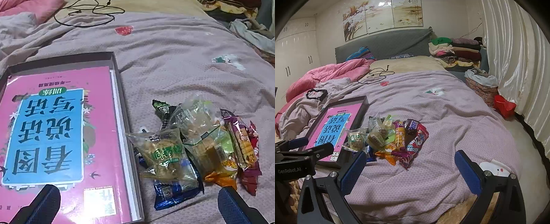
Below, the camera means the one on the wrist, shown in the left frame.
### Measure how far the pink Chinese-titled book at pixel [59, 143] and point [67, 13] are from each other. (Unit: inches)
~27.3 in.

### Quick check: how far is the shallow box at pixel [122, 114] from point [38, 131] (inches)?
~4.9 in.

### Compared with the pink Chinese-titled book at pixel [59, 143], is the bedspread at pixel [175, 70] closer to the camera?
Nope.

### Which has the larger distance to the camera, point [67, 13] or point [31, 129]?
Point [67, 13].

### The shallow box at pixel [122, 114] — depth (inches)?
~10.0 in.

